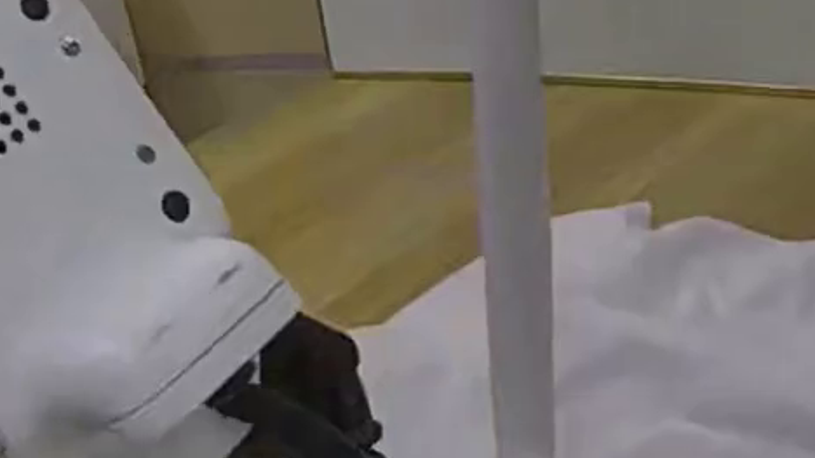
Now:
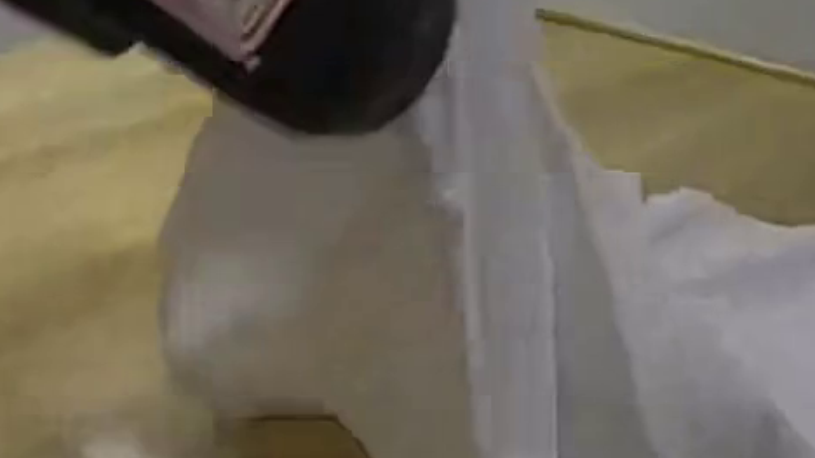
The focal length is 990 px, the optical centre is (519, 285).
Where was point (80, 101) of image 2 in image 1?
hidden
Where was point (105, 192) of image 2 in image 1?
hidden
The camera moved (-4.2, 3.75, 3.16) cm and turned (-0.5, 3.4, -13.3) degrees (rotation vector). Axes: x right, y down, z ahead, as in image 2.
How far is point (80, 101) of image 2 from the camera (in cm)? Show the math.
Match in image 1: hidden, so can't triangulate
Depth ≈ 54.6 cm
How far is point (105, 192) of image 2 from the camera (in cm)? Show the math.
Match in image 1: hidden, so can't triangulate
Depth ≈ 43.6 cm
